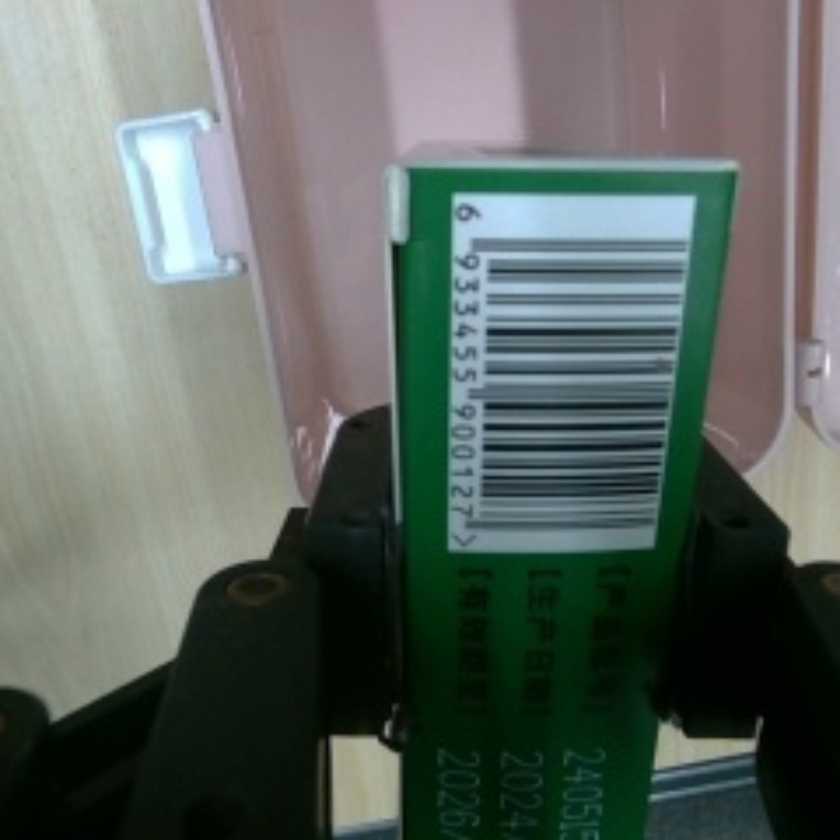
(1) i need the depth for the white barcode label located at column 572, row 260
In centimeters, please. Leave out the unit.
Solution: 6.8
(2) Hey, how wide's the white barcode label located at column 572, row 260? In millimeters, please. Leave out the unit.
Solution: 21
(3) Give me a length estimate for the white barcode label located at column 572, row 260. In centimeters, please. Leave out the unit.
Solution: 3.5
